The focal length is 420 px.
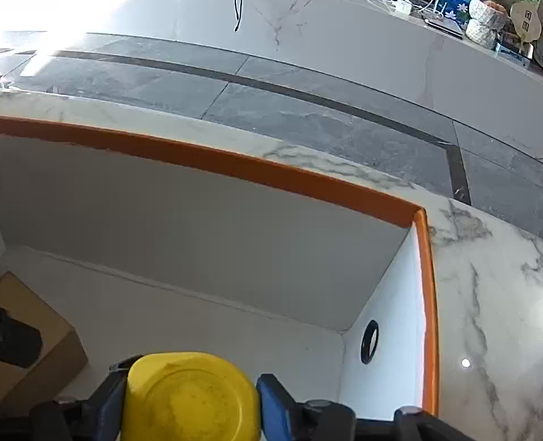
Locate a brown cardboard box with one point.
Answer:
(46,359)

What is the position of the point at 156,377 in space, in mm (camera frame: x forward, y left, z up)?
(104, 30, -42)

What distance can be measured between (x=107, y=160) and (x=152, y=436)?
0.147 metres

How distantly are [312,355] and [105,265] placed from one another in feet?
0.486

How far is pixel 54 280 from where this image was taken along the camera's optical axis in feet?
0.842

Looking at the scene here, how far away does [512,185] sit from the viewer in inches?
49.05

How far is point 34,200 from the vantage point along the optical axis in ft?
0.760

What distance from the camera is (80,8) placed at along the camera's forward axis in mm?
1487

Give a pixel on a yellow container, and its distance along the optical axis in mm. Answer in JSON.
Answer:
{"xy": [188, 415], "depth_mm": 102}

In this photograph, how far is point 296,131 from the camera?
1204 millimetres

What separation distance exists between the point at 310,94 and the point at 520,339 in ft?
3.913

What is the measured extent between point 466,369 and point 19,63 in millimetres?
1792

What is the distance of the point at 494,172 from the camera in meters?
1.276

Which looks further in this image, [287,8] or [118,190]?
[287,8]

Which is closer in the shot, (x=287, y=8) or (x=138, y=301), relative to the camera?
(x=138, y=301)

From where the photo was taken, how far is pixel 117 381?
0.103m

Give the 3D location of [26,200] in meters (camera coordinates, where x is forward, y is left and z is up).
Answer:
(0.233, 0.151, 0.017)

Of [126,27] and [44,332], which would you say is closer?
[44,332]

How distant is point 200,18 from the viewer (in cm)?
146.4
